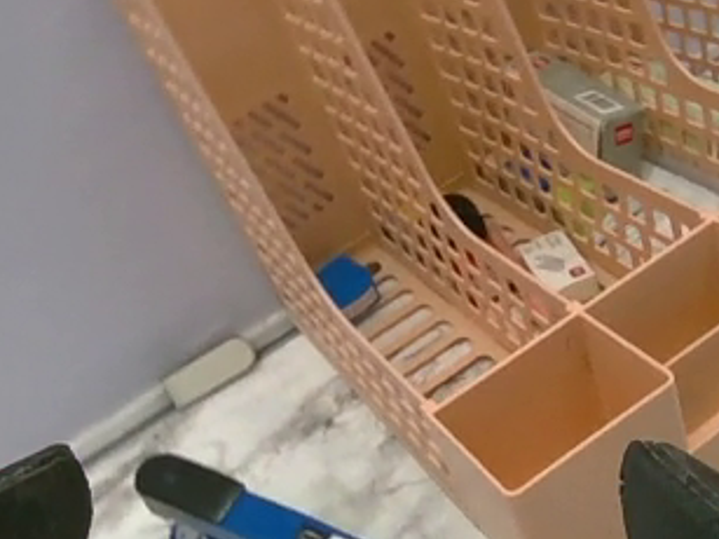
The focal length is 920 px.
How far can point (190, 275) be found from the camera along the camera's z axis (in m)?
0.611

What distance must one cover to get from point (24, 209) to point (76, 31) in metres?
0.107

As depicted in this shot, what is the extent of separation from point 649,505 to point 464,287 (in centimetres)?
40.2

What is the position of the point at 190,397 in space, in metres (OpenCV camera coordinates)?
(-0.111, 0.085, 0.606)

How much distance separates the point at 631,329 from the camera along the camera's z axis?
1.380ft

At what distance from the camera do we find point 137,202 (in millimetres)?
576

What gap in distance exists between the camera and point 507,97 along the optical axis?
1.763 ft

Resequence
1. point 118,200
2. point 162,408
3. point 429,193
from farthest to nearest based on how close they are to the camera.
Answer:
point 162,408 → point 118,200 → point 429,193

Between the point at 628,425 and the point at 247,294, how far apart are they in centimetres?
33.8

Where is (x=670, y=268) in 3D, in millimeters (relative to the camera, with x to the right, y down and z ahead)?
(143, 0, 416)

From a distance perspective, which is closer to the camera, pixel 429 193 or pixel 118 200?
pixel 429 193

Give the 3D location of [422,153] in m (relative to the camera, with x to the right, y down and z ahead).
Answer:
(0.044, -0.078, 0.640)

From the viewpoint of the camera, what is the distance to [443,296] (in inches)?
22.82

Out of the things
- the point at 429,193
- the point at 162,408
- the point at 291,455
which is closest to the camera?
the point at 429,193

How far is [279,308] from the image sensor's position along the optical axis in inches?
25.55

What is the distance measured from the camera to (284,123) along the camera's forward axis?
0.585m

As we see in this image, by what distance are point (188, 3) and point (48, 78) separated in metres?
0.089

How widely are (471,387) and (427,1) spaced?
0.900ft

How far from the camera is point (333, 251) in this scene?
2.086ft

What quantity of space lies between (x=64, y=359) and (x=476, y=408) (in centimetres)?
31.1

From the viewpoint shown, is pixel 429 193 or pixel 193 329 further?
pixel 193 329

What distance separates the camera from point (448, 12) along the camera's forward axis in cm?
54.7

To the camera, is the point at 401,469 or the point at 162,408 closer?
the point at 401,469
